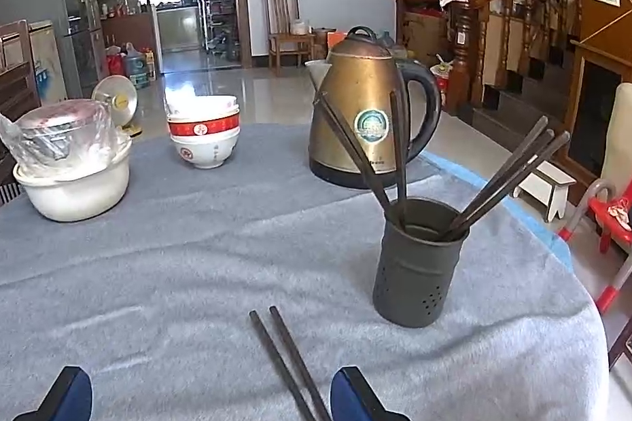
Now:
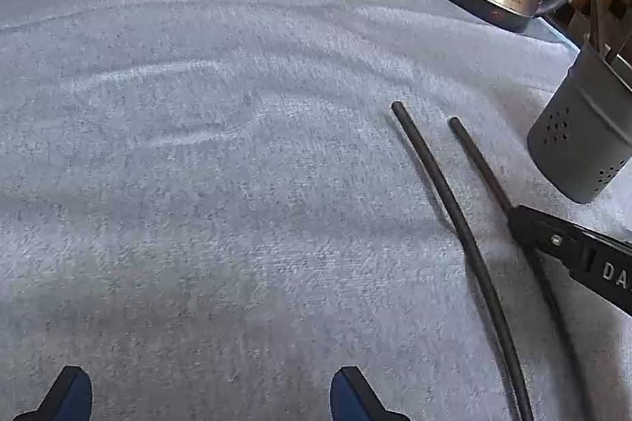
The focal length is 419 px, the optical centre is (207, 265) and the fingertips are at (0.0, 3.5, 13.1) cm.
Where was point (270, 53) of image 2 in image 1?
[175, 291]
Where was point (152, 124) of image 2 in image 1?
[104, 357]
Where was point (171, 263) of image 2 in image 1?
out of view
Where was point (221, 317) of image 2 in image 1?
out of view
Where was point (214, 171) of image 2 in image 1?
[139, 383]
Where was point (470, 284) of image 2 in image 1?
[301, 418]
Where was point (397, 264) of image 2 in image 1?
[245, 417]
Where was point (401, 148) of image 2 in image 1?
[258, 341]
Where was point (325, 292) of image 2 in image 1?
out of view
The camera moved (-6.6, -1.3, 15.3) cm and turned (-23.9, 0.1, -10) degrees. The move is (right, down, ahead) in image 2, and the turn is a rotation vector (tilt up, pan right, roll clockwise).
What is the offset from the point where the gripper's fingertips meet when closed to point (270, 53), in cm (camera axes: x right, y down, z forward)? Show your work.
Match in image 1: (175, 291)
Lens distortion: too large to triangulate
Estimated depth ≈ 25.9 cm
Right of the camera ≈ 4.3 cm
Down from the camera ≈ -14.6 cm
From the fingertips = (right, down, depth) − fingertips = (4.3, -14.6, 25.9) − (0.0, 3.5, 13.1) = (4.3, -18.1, 12.8) cm
Between the fingers? no
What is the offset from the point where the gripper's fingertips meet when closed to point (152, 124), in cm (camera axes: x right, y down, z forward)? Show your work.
Match in image 1: (104, 357)
Lens distortion: too large to triangulate
Estimated depth ≈ 21.9 cm
Right of the camera ≈ -3.0 cm
Down from the camera ≈ -7.7 cm
From the fingertips = (right, down, depth) − fingertips = (-3.0, -7.7, 21.9) − (0.0, 3.5, 13.1) = (-3.0, -11.2, 8.8) cm
Between the fingers? no
